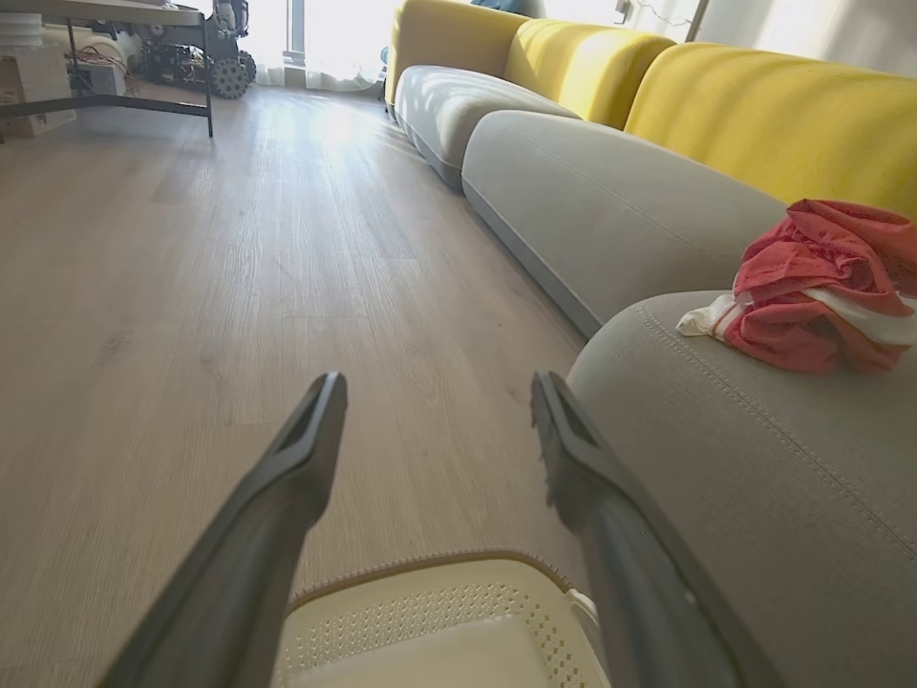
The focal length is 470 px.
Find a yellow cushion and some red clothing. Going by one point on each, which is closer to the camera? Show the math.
Yellow cushion: at (821, 130), depth: about 109.6 cm
Red clothing: at (847, 249), depth: about 41.4 cm
Depths: 41.4 < 109.6
Answer: red clothing
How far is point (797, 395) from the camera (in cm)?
43.3
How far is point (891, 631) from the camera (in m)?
0.313
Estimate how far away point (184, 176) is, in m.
1.596
